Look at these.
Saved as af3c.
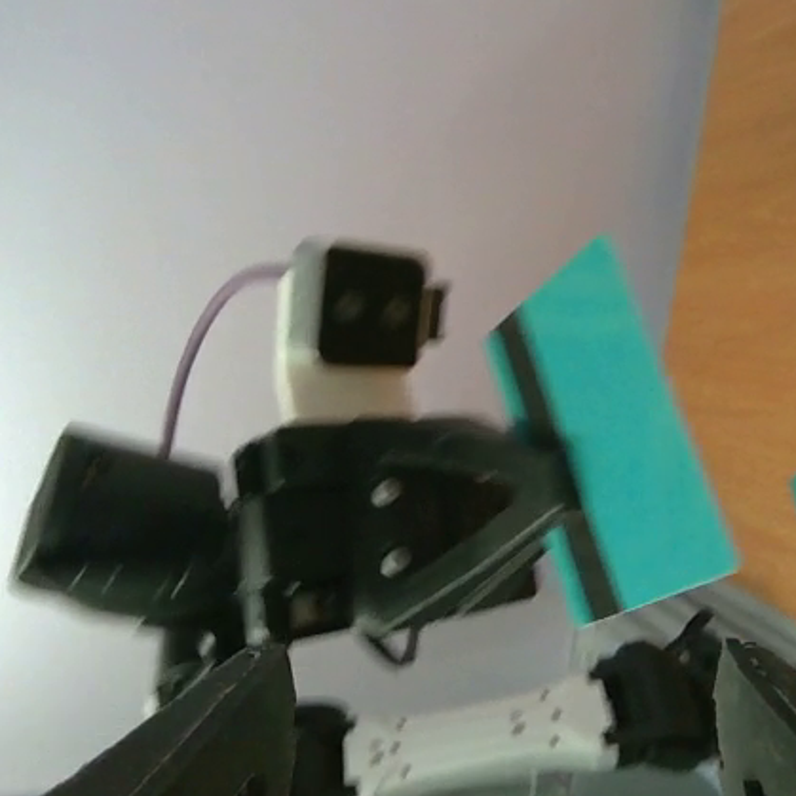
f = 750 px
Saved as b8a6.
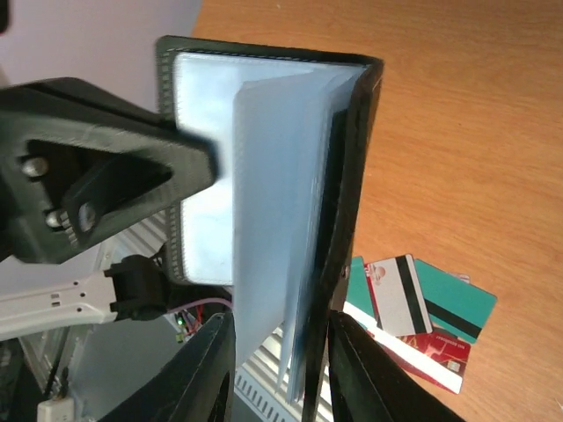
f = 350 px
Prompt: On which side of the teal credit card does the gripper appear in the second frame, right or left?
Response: left

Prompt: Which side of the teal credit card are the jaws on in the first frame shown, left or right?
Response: left

